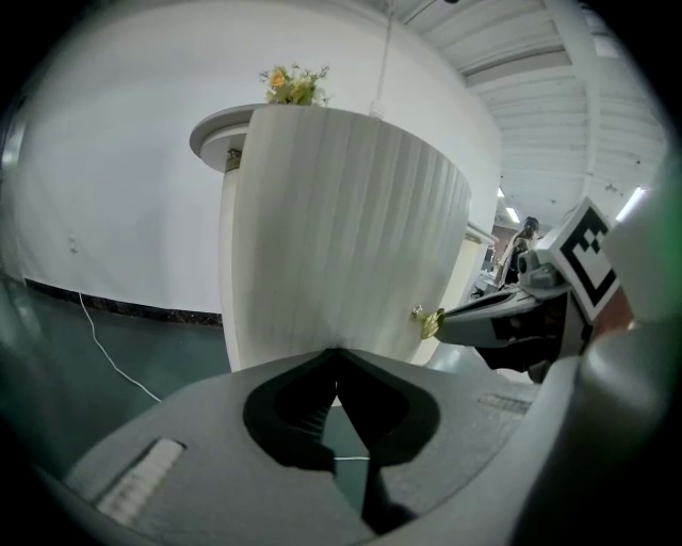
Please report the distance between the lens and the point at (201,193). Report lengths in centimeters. around 54.0 centimeters
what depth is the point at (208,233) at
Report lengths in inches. around 23.8 inches
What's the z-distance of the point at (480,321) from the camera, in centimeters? around 9.9 centimeters
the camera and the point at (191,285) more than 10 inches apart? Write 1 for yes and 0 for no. 1
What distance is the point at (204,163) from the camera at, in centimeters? around 49.9 centimeters
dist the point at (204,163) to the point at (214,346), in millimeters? around 841 millimeters
